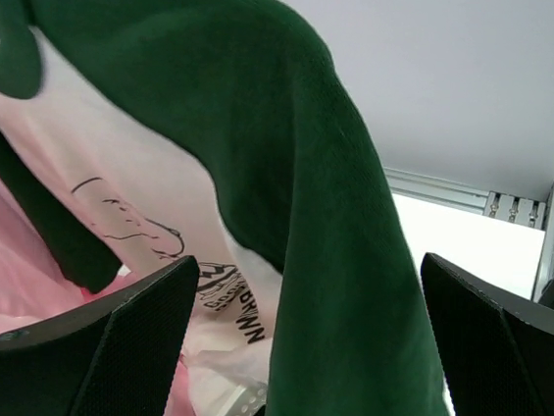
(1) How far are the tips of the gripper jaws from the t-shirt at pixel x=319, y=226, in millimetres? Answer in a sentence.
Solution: The t-shirt at pixel x=319, y=226 sits 29 millimetres from the gripper's fingertips.
